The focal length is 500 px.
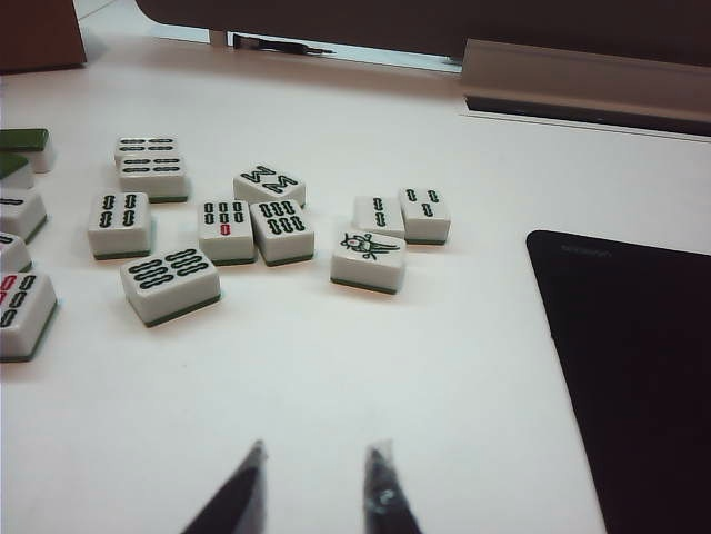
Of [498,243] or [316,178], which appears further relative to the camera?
[316,178]

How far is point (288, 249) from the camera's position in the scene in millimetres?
323

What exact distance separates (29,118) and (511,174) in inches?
17.53

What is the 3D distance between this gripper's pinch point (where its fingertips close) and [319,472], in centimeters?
13.3

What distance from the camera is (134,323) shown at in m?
0.27

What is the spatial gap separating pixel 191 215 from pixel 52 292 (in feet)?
0.37

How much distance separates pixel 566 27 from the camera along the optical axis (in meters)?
0.64

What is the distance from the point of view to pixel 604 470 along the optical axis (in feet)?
0.76

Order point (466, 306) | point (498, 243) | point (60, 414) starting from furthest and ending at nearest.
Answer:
point (498, 243) → point (466, 306) → point (60, 414)

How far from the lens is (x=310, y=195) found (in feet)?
1.32

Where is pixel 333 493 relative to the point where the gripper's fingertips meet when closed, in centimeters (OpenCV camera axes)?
(-0.4, 5.6, 11.6)

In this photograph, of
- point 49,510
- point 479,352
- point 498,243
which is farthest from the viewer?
point 498,243

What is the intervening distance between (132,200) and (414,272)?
0.19 m

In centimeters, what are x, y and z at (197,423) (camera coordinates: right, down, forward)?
(-7.6, 7.1, 23.1)

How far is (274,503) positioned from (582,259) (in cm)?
27.1

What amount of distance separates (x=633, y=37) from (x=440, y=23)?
24.6 centimetres

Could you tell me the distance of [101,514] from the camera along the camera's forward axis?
195 mm

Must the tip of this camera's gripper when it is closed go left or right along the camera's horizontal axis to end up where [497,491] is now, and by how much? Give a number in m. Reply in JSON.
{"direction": "right", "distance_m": 0.066}

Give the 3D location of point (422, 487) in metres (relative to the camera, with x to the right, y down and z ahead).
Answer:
(0.025, 0.094, 0.217)

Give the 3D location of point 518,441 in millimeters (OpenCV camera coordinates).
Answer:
(73, 82, 241)

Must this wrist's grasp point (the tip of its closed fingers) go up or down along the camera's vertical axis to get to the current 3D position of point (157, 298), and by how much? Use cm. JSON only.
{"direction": "up", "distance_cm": 2.2}

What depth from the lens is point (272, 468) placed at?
217 millimetres

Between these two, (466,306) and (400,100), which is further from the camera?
(400,100)

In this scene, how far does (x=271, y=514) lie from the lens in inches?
7.94

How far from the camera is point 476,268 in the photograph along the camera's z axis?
34.7 cm

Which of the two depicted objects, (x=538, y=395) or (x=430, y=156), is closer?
(x=538, y=395)

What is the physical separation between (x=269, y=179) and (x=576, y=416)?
253 millimetres
